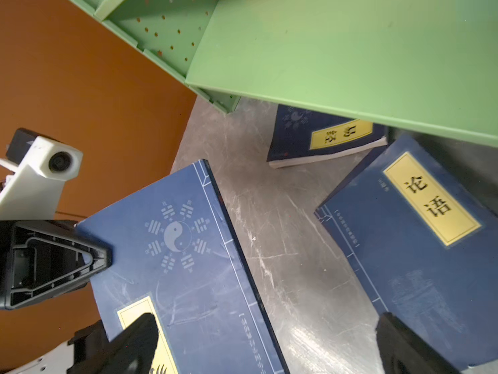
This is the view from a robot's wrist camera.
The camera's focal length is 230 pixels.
1. In this wrist-camera shot, is the dark navy book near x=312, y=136 to the right or the left of the yellow label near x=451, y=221?
left
2. Would a robot that picked up the yellow label and carried it to the dark navy book need to move it farther from the camera or closer to the camera?
farther
3. For reaching the dark navy book, does the yellow label go up or down in the picture?
up
